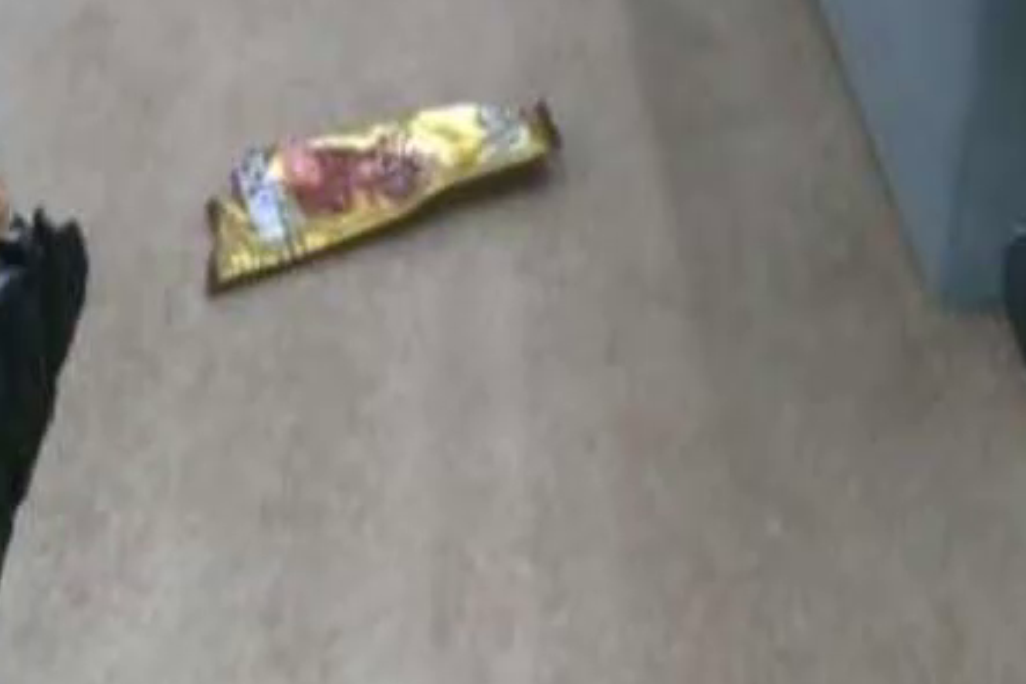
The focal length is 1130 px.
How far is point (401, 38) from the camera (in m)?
0.76
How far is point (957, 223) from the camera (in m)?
0.52
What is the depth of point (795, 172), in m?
0.62
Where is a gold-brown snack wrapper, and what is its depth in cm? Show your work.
Pixel: (304, 198)
Endpoints: (210, 228), (549, 115)
Size in pixels = sqrt((549 - 210)**2 + (228 - 115)**2) = 357 px
Actual size ~ 19.9 cm
Depth = focal length * actual size / size in pixels = 1130 * 19.9 / 357 = 63.0 cm
